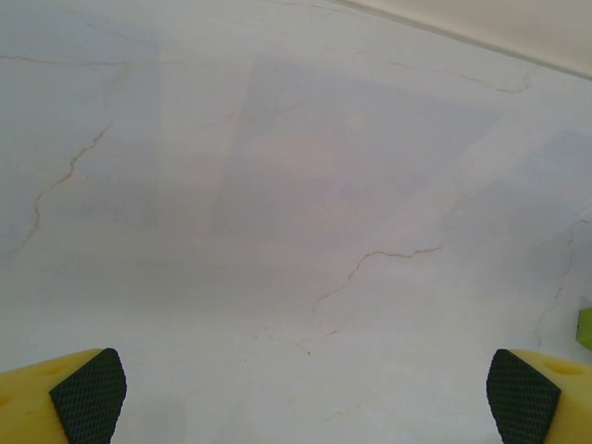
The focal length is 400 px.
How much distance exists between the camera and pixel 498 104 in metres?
0.43

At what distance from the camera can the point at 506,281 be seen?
0.33m

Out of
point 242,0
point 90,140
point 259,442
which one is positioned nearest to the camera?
point 259,442

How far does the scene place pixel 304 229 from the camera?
0.956 feet

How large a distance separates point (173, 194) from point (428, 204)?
0.21 m

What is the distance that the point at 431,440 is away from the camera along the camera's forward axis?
9.90 inches

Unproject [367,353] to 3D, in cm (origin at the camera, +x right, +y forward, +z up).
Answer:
(4.8, 26.4, -8.8)

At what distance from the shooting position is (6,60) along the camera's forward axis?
0.28 metres

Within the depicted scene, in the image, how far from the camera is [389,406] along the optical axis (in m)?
0.25

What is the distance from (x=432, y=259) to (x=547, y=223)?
14.8 cm

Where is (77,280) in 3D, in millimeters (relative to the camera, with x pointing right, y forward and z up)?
(-128, 231, -34)

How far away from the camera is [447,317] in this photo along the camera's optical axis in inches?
11.62

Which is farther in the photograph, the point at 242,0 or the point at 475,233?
the point at 242,0

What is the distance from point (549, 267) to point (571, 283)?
25 mm

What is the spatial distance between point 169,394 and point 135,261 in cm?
8.2

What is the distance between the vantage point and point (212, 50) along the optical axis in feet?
1.12

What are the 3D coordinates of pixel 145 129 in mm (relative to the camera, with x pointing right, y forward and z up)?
(-110, 289, 68)

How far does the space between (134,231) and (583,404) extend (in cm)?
24.3

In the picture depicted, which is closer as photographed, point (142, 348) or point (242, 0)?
point (142, 348)

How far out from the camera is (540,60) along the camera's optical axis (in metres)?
0.53

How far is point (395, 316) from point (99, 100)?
0.27 m

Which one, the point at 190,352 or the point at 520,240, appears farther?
the point at 520,240

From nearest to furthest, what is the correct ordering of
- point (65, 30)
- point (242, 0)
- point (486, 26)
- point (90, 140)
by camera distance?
point (90, 140) → point (65, 30) → point (242, 0) → point (486, 26)
